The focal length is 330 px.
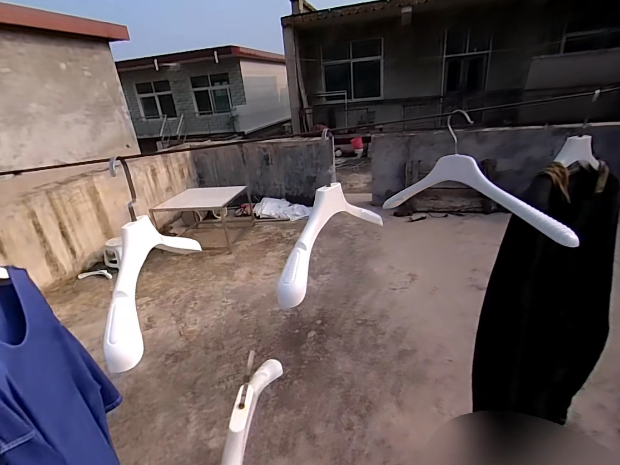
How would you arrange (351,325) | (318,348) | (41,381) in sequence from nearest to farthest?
(41,381) → (318,348) → (351,325)

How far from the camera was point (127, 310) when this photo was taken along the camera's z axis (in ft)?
1.400

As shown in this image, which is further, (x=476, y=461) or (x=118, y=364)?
(x=476, y=461)

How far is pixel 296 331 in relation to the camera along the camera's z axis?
2.366m

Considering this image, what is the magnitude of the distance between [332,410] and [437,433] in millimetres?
559

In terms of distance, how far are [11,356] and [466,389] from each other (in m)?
2.054

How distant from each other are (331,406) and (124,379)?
4.249ft

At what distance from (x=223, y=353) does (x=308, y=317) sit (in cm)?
66.2

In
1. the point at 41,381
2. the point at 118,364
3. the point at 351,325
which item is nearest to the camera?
the point at 118,364

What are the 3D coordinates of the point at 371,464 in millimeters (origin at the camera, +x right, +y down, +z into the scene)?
(288, 1086, 1532)

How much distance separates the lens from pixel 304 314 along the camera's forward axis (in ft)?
8.308

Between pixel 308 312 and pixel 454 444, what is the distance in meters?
1.227

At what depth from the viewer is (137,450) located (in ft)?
5.355

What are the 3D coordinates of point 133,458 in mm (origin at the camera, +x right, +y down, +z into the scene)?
(-861, 1105, 1600)

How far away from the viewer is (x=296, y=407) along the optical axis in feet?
5.904

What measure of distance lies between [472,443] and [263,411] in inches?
43.89

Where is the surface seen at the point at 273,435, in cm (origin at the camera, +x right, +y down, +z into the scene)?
(-18.3, 102.7, 165.3)

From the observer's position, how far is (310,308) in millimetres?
2571

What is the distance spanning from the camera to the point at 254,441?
1618 mm

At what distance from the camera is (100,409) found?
31.68 inches

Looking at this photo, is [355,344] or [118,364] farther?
[355,344]

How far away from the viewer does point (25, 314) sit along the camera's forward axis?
1.981 ft

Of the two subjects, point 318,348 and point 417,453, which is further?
point 318,348
